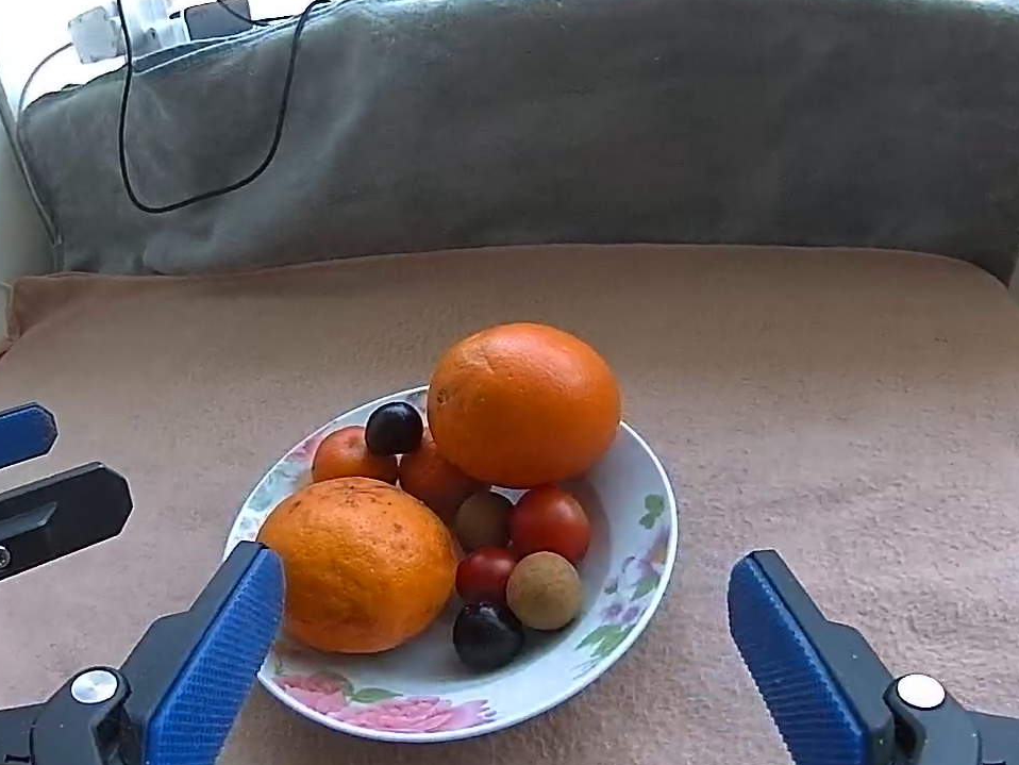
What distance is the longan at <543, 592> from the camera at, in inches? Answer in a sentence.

The distance from the camera to the longan at <543, 592> is 8.6 inches.

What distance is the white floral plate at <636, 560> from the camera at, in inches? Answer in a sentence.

The distance from the camera to the white floral plate at <636, 560> is 8.9 inches.

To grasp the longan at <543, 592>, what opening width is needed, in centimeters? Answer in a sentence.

Measured across, the longan at <543, 592> comes to 2.7 centimeters.

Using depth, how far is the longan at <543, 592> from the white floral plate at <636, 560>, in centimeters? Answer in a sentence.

A straight line from the longan at <543, 592> to the white floral plate at <636, 560> would be 3.6 centimeters long.

